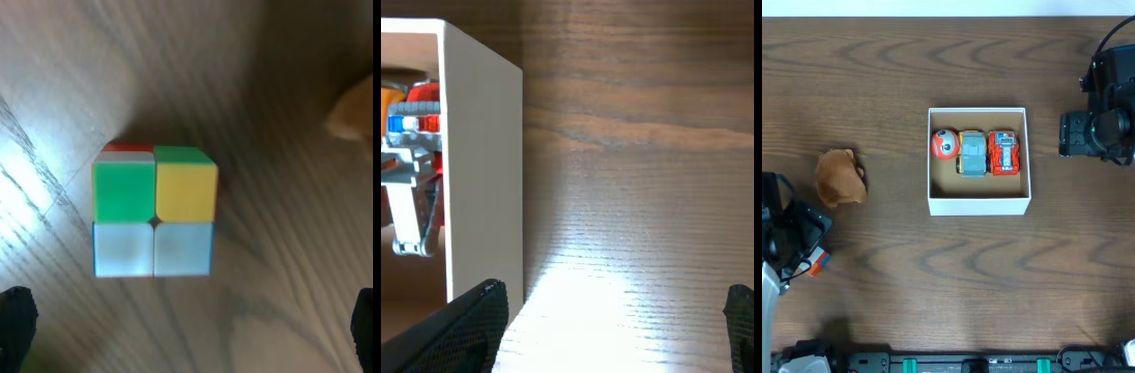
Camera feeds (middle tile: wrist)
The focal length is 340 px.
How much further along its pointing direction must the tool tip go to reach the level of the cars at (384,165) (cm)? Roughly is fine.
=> Still 9 cm.
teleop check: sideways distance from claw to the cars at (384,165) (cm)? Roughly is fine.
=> I'd say 12 cm left.
